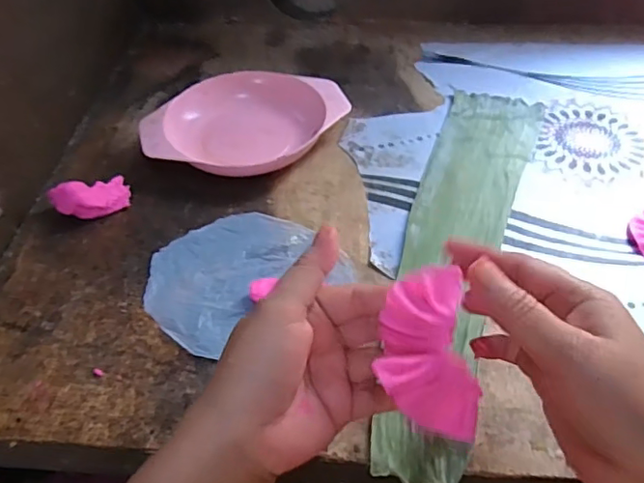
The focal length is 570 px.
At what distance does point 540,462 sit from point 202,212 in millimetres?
309

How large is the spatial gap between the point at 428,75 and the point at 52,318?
1.425 ft

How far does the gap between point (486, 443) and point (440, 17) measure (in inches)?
21.57

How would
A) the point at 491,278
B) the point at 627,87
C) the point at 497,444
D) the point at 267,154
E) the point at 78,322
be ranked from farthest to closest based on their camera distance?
the point at 627,87 → the point at 267,154 → the point at 78,322 → the point at 497,444 → the point at 491,278

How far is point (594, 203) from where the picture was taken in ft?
1.532

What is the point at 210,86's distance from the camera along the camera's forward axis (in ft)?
1.769

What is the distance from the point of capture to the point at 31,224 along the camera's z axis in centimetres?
46.9

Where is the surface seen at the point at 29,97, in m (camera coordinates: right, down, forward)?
(-0.246, -0.122, 0.469)

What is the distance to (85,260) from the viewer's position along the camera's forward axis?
0.442 metres

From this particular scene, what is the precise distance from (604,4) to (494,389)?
21.73 inches

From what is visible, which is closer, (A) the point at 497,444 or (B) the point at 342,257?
(A) the point at 497,444

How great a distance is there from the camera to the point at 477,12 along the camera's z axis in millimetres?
704

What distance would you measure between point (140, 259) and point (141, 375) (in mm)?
106

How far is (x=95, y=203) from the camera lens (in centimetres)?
46.2

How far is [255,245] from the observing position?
44.1 cm

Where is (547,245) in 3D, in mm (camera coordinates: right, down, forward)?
(174, 3, 442)

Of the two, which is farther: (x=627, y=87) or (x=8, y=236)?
(x=627, y=87)

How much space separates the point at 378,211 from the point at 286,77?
173 mm

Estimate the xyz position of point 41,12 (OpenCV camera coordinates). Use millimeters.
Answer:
(-244, -199, 484)

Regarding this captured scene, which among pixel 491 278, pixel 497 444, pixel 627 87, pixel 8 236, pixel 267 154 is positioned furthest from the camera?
pixel 627 87

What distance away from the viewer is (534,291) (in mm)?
275

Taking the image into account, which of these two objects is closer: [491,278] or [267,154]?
[491,278]

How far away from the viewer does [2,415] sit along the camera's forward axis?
1.141ft
